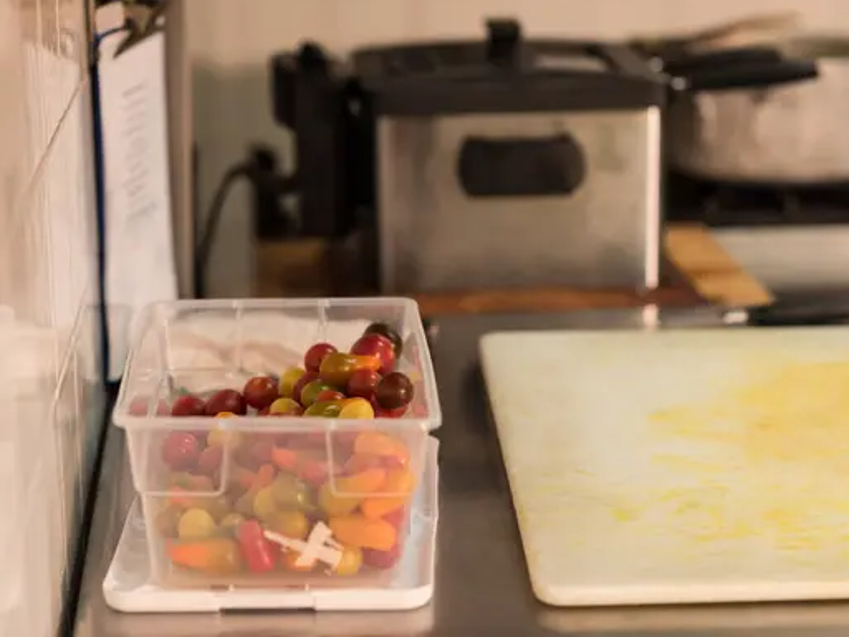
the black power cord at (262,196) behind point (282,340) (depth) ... 66cm.
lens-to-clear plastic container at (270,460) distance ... 130cm.
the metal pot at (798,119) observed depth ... 206cm.
